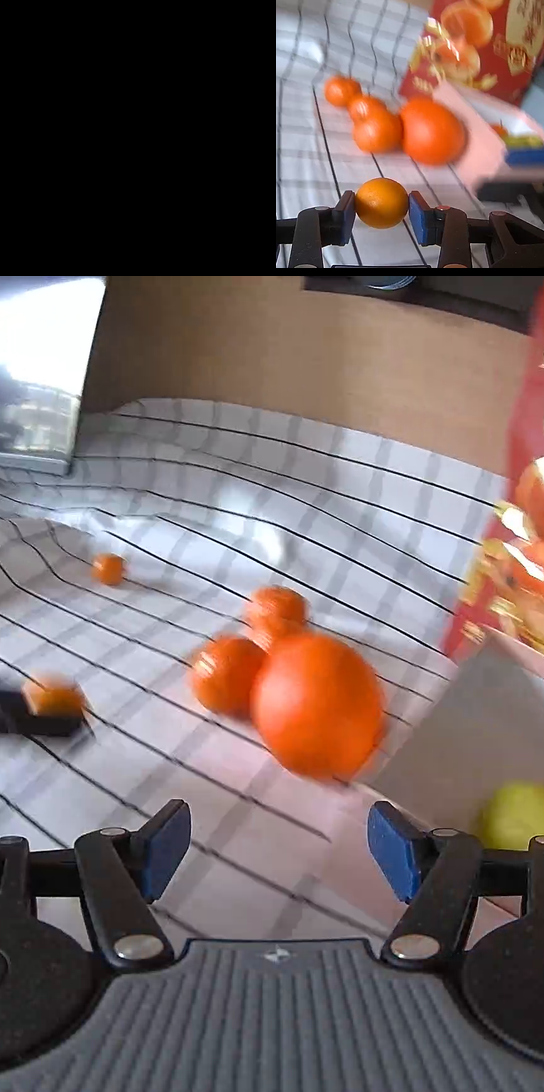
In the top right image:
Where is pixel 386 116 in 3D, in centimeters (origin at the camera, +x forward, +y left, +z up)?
(24.8, 2.2, 1.7)

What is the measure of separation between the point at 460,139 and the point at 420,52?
0.716 feet

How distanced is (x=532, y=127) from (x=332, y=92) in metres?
0.358

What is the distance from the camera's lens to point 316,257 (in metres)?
0.063

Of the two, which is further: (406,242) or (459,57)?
(459,57)

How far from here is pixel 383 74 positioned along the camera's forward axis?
0.431m

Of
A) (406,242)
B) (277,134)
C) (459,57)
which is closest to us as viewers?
(406,242)

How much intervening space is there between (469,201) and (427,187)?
0.164ft

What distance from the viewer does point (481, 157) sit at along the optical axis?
0.268m

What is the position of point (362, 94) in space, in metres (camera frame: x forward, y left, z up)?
(0.299, 0.057, 0.047)

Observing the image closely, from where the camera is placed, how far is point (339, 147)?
0.251 m

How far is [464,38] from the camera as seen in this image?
0.404 meters

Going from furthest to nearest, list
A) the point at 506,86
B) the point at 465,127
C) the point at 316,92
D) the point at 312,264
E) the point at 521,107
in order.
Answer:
the point at 521,107
the point at 506,86
the point at 316,92
the point at 465,127
the point at 312,264

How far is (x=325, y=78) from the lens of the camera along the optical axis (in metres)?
0.352

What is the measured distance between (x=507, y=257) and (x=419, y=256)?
0.123 m

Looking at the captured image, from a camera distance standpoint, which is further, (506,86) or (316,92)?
(506,86)

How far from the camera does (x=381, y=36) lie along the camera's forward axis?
0.440m

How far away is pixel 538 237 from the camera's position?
7.5 centimetres

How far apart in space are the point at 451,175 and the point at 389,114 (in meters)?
0.105

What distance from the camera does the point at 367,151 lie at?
250 millimetres

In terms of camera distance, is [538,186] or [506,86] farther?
[506,86]

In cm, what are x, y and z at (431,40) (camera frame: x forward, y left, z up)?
(41.6, -3.9, 15.9)

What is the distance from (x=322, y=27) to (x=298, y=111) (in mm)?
157
